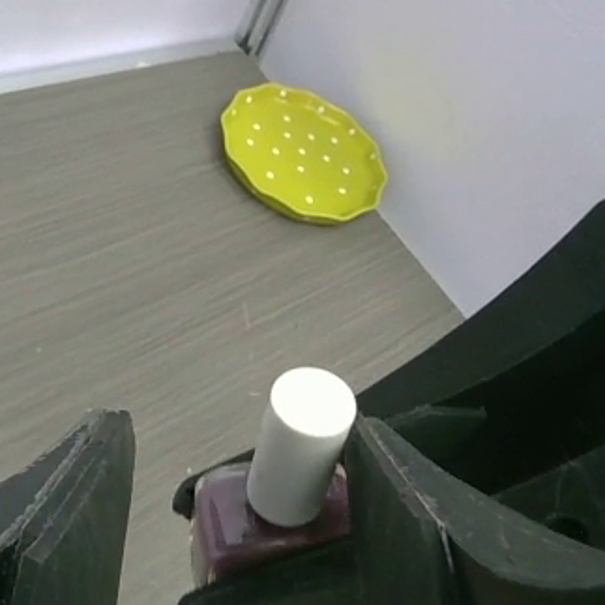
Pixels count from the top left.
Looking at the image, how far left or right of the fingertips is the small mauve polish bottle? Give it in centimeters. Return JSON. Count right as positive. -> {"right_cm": 0.5}
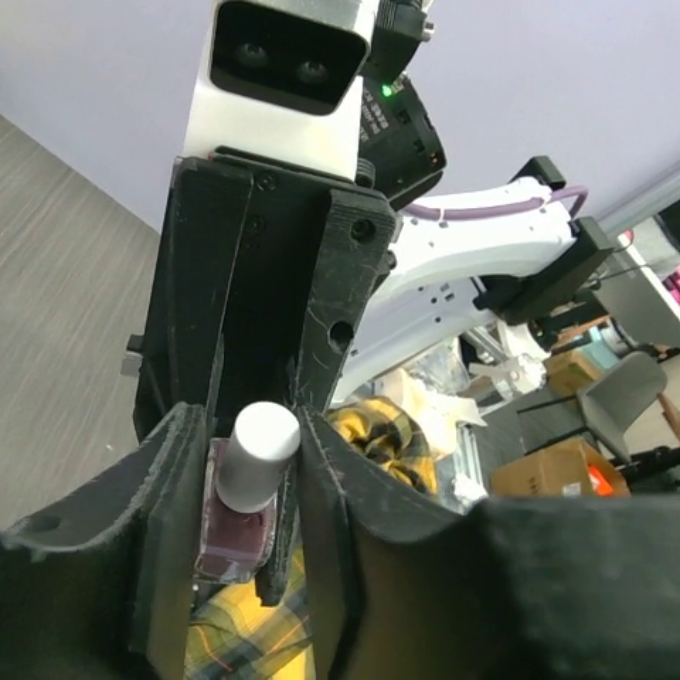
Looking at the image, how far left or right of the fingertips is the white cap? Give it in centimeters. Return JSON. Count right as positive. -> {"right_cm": 0.4}
